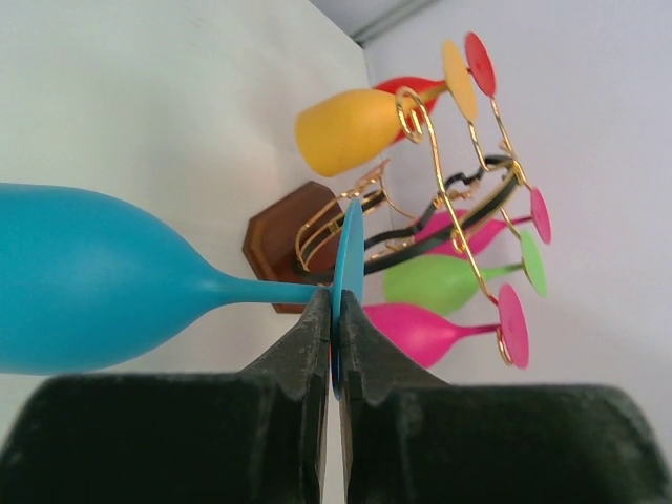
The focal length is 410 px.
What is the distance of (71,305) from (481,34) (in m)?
0.846

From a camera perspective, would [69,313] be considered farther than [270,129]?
No

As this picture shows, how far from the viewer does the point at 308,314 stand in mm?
117

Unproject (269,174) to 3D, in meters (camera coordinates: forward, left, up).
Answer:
(0.545, 0.093, 0.102)

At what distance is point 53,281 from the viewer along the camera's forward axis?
0.134 metres

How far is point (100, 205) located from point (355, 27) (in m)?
0.904

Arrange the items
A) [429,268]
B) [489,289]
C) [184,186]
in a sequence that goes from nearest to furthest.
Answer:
[184,186] → [429,268] → [489,289]

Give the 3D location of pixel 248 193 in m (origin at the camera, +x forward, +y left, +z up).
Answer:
(0.506, 0.112, 0.071)

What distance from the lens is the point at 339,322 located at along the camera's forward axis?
0.113 meters

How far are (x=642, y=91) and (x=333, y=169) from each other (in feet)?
1.687

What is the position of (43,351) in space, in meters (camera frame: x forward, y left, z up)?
(0.142, 0.103, -0.035)

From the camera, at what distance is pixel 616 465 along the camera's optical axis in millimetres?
30

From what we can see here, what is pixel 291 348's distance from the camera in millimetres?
93

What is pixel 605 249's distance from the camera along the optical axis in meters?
0.616

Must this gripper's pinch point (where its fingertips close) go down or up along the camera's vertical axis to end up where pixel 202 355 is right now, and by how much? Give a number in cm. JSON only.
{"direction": "down", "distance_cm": 8.5}

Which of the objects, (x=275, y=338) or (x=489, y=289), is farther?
(x=489, y=289)

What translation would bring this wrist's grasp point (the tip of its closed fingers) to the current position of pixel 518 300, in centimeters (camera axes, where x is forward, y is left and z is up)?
(23.3, -16.9, -2.9)

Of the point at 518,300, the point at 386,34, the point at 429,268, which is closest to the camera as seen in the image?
the point at 518,300

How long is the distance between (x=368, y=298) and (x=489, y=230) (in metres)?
0.221

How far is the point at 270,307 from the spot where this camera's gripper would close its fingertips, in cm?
35.5

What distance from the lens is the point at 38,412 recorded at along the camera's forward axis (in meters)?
0.033

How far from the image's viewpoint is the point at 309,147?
0.425 metres

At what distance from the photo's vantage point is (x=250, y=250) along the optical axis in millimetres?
475

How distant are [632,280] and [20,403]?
72.0cm

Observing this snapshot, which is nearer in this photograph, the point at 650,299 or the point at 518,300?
the point at 518,300

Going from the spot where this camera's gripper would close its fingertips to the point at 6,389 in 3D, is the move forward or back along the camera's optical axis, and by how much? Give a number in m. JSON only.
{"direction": "forward", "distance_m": 0.126}
